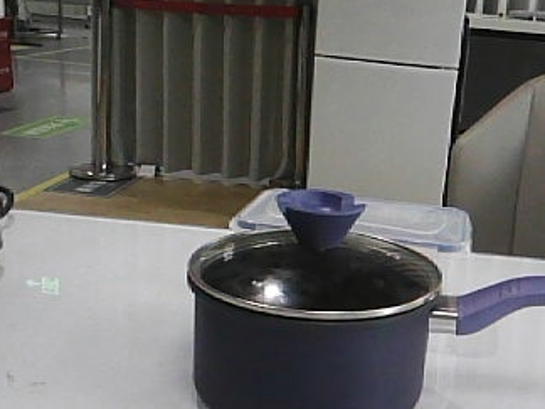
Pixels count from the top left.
Input: How far are the spot at x=27, y=322 and the spot at x=387, y=398 from each other (cm)?
Output: 31.2
Input: How far off is the spot at x=308, y=345 from whoever took this picture (cm)?
Output: 50.1
Input: Is the distance from the camera to the spot at x=27, y=322 smaller than the distance from the camera to the spot at x=269, y=268? Answer yes or no.
Output: No.
Input: Which is closer to where the photo was taken from, the spot at x=539, y=219 or the spot at x=126, y=345?
Output: spot at x=126, y=345
